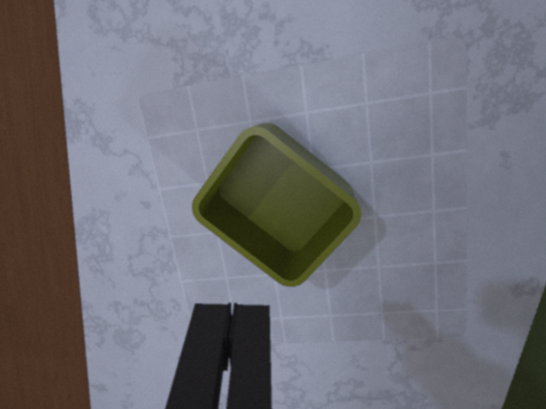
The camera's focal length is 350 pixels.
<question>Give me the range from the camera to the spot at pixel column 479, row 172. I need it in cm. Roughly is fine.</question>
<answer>The camera is separated from the spot at pixel column 479, row 172 by 33 cm.</answer>
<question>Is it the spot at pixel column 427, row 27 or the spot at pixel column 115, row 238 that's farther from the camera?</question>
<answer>When the spot at pixel column 427, row 27 and the spot at pixel column 115, row 238 are compared by camera distance, the farther is the spot at pixel column 115, row 238.</answer>
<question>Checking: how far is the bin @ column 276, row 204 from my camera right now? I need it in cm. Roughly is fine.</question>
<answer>In this image, the depth of the bin @ column 276, row 204 is roughly 36 cm.</answer>
